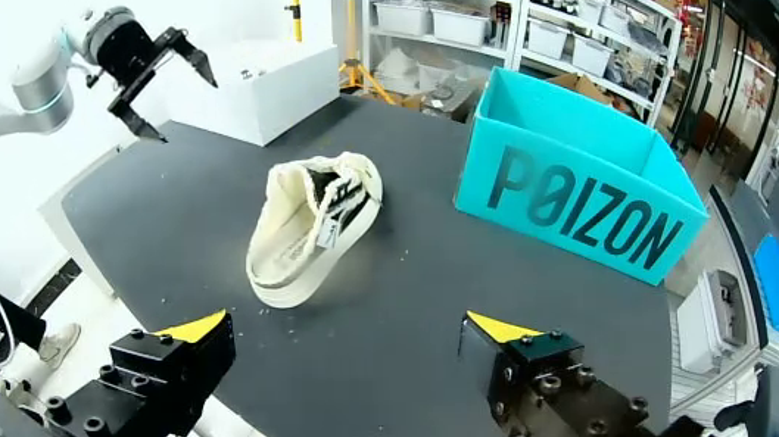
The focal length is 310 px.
[request] Suppose a lens blur is added that grows stronger with distance from the camera. Which of the shoebox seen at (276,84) or the shoe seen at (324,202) would be less blurred?
[reply] The shoe.
[request] If the true camera distance of the shoe were mistakenly recorded as the distance of the shoebox, would the recorded value for the shoebox be too high or too low?
[reply] Too low.
[request] If the photo is cropped starting at the lower edge, would the shoebox be removed before the shoe?
[reply] No.
[request] Placing a thin print of this photo face up on a lightbox and looking down, which side would the teal box seen at (563,169) appear on: left or right?
[reply] Right.
